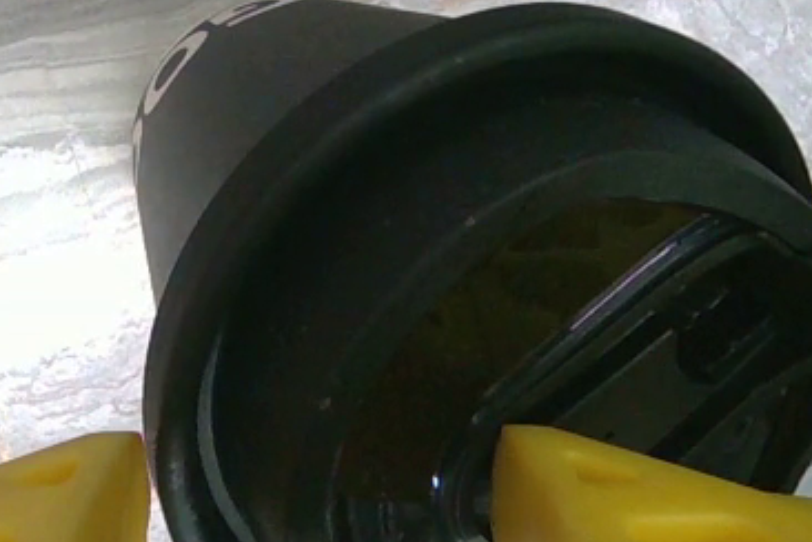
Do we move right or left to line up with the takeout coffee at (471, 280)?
The takeout coffee at (471, 280)? right.
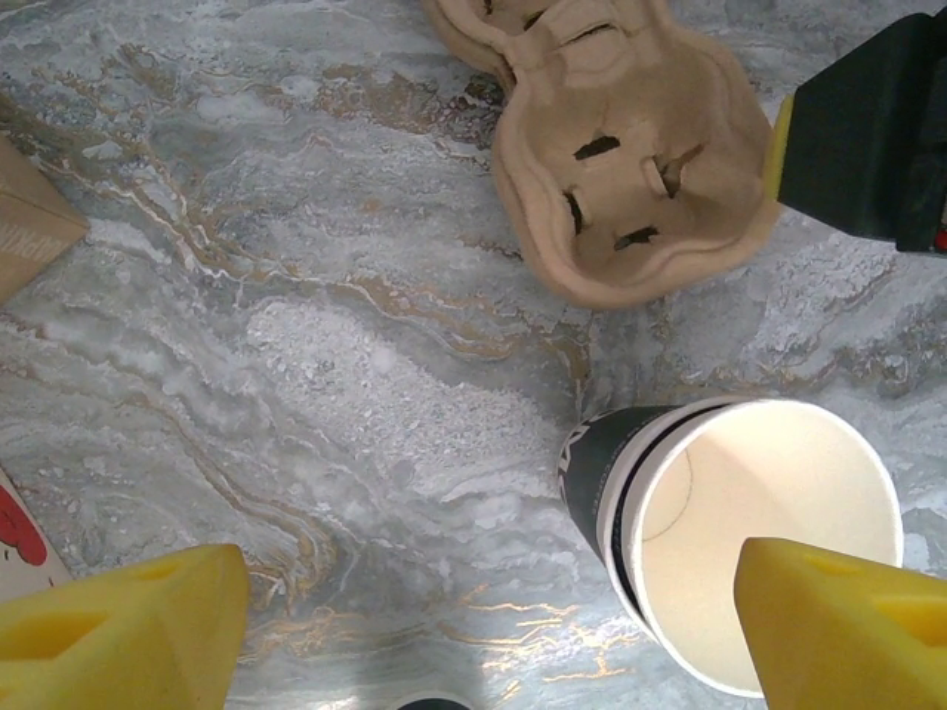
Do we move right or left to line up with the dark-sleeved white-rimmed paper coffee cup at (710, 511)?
The dark-sleeved white-rimmed paper coffee cup at (710, 511)? right.
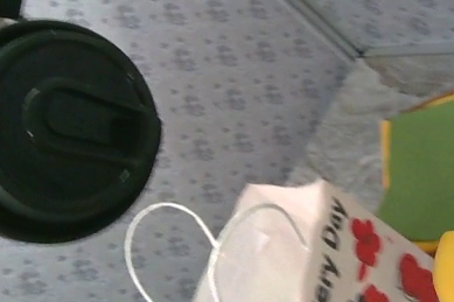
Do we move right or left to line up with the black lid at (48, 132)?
The black lid at (48, 132)? left.
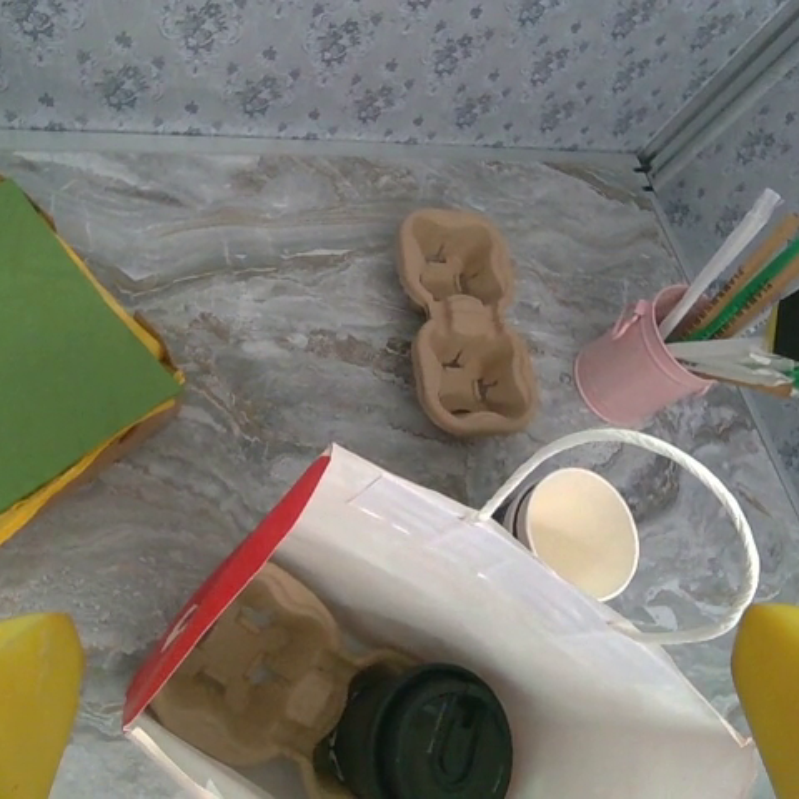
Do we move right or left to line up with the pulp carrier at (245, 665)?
The pulp carrier at (245, 665)? left.
